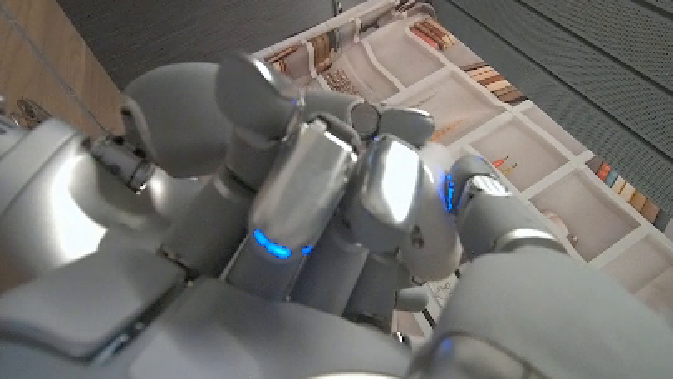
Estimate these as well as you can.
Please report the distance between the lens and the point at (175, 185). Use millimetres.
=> 157 mm
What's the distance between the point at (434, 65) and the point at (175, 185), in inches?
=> 38.0 in
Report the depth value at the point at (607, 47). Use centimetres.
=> 139.3 cm
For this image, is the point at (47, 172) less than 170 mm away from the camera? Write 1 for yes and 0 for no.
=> 1
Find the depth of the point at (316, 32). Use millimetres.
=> 1146 mm
